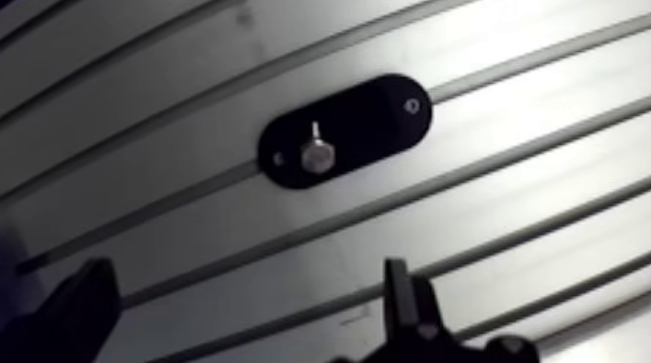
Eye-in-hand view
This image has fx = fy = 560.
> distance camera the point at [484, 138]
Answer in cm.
32.2
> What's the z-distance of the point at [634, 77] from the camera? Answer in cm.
30.8
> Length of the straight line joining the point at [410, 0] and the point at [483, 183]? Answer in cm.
11.7
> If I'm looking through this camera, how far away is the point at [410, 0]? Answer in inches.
12.2
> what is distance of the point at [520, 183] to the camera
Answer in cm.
32.5
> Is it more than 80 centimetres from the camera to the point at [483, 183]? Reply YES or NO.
NO
